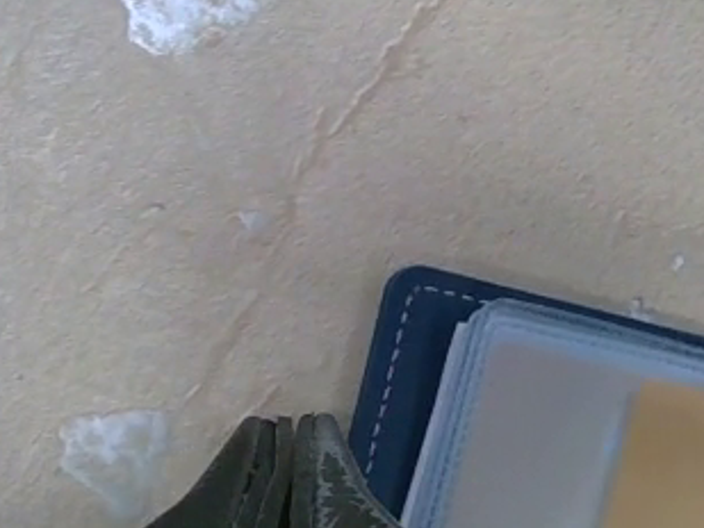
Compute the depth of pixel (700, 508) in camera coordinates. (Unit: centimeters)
15.1 centimeters
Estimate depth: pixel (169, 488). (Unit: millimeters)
151 millimeters
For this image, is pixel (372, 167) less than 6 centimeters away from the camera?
No
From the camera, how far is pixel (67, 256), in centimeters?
14.7 centimeters
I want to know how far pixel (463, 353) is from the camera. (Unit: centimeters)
15.1 centimeters
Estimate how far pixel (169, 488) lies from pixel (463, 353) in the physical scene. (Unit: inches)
2.0 inches
